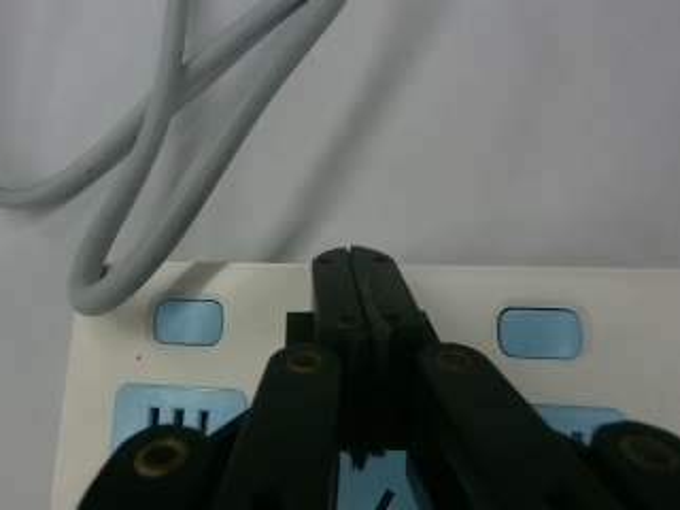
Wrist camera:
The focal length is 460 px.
What depth would a depth sensor at the camera report for the power strip seen at 670,309?
A: 108 mm
B: 61 mm

A

How far is the surface at 64,217 from where the picture was taken?
A: 245 mm
B: 98 mm
C: 155 mm
D: 387 mm

C

Verify: the surface at 536,262 has smaller depth from the camera than the surface at 438,457.
A: No
B: Yes

A

